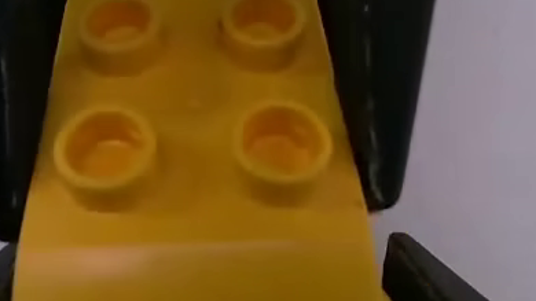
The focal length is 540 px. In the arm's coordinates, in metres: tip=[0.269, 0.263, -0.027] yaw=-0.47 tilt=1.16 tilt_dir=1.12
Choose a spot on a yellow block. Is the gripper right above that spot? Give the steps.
Yellow block: pixel (197, 245)
Spot straight below the gripper: (213, 269)
Error right in the picture ≈ 0.001 m
Error up in the picture ≈ -0.015 m, ignoring height (the point only appears above the landing spot because of the viewpoint)
Picture right, in the arm's axes = (cos(yaw), sin(yaw)) = (cos(-0.47), sin(-0.47)) = (0.892, -0.453)
Picture up, in the arm's axes = (-sin(yaw), cos(yaw)) = (0.453, 0.892)
Move = error right × picture right + error up × picture up = 0.001 × (0.892, -0.453) + (-0.015) × (0.453, 0.892) = (-0.006, -0.014) m
New position = tip + move = (0.269, 0.263) + (-0.006, -0.014) = (0.263, 0.249) m
Length of the move = √((-0.006)² + (-0.014)²) = 0.015 m
Lined up (within 0.02 m)? 0.015 < 0.02, so yes
